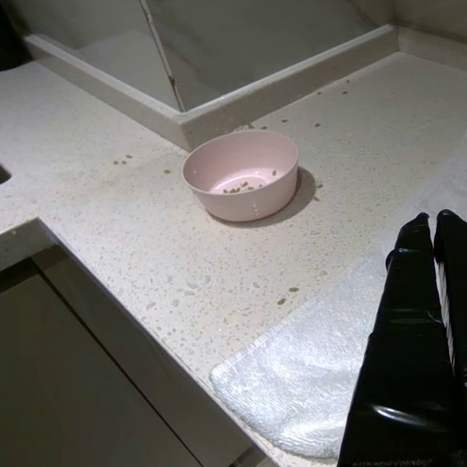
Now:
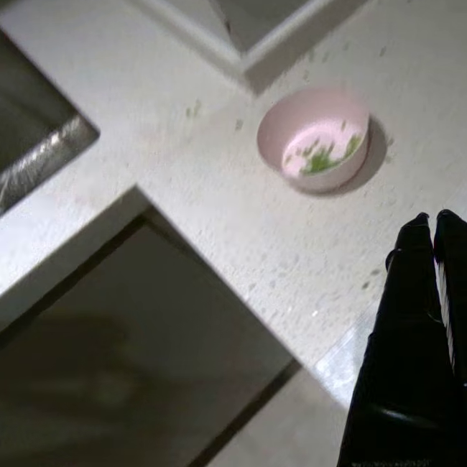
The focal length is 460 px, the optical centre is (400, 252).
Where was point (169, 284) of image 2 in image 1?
[47, 361]
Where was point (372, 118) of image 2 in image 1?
[302, 168]
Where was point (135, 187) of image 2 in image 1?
[36, 220]
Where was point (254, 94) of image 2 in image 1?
[189, 149]
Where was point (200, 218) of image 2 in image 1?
[105, 245]
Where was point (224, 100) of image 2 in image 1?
[157, 154]
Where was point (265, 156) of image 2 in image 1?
[189, 184]
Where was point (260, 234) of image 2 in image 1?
[170, 259]
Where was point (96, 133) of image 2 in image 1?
[6, 177]
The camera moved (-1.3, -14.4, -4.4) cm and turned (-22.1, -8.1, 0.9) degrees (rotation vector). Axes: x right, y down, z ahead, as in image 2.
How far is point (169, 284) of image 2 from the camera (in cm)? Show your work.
Same point in image 1: (47, 361)
Lens distortion: small
With the camera's turn undone = (47, 361) rotated by (22.1, 8.1, -0.9) degrees = (146, 184)
Disparity in y = 184 - 284 = -100 px
Pixels from centre = 184 - 252 = -68 px
Depth = (focal length * move down - pixels from centre * move ahead) / disparity = (460 * (-14.4) - (-68) * (-4.4)) / (-100) = (-6624 - 299.2) / (-100) = -6923.2 / (-100) = 69.2 cm
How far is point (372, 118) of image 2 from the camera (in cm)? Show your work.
Same point in image 1: (302, 168)
Lens distortion: small
With the camera's turn undone = (302, 168) rotated by (22.1, 8.1, -0.9) degrees = (356, -35)
Disparity in y = -35 - 118 = -153 px
Pixels from centre = -35 - 252 = -287 px
Depth = (focal length * move down - pixels from centre * move ahead) / disparity = (460 * (-14.4) - (-287) * (-4.4)) / (-153) = (-6624 - 1262.8) / (-153) = -7886.8 / (-153) = 51.5 cm
